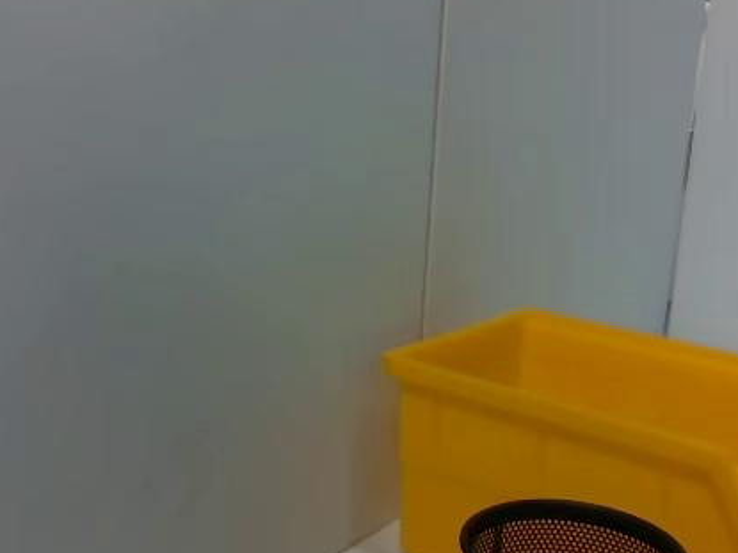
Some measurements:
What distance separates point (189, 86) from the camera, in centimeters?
It's about 44.7 centimeters away.

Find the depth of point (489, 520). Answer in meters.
Around 0.437 meters.

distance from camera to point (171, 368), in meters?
Close to 0.466 meters.

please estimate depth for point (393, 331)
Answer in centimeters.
About 61.5 centimeters.

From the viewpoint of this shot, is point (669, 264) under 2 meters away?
yes

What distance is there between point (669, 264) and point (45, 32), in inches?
About 27.1 inches.

